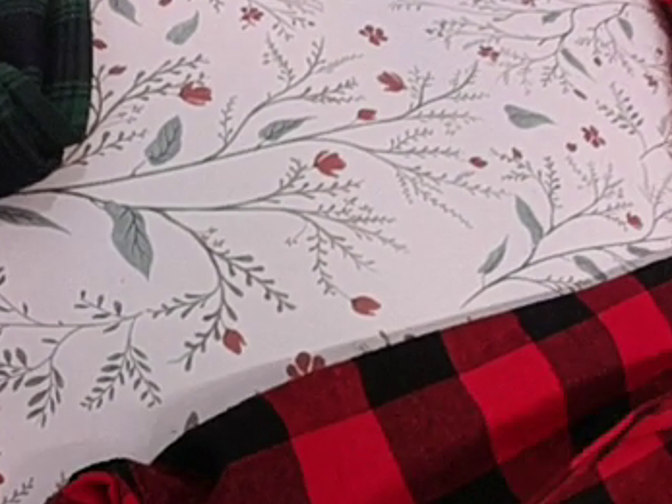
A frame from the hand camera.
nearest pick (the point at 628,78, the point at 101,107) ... point at 101,107
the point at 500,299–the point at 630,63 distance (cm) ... 25.7
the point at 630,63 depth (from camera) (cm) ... 43.5
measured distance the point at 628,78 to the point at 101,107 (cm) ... 34.2
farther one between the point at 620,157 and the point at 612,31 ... point at 612,31
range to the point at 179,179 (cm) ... 28.2
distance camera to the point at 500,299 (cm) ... 28.9
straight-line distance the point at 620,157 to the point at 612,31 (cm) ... 14.3
